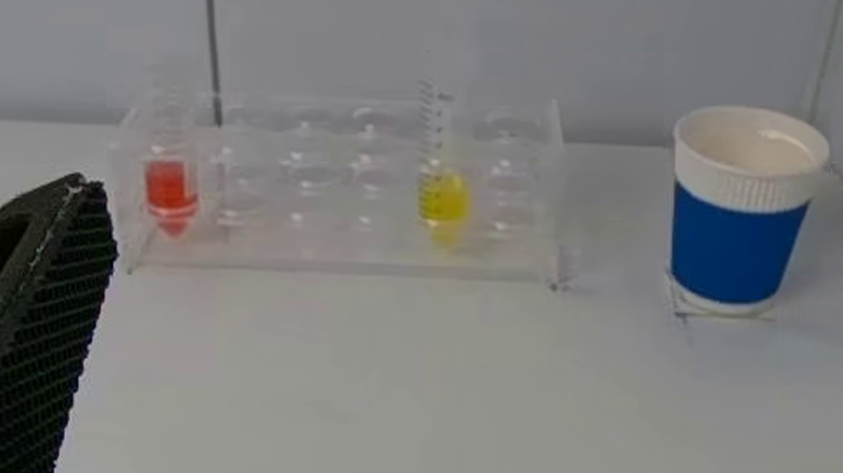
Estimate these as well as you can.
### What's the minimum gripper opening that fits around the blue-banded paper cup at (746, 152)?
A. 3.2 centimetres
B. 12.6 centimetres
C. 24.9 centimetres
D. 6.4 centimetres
D.

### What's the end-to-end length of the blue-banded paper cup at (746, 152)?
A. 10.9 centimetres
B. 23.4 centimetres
A.

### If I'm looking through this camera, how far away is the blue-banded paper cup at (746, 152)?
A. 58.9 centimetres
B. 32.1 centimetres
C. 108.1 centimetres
A.

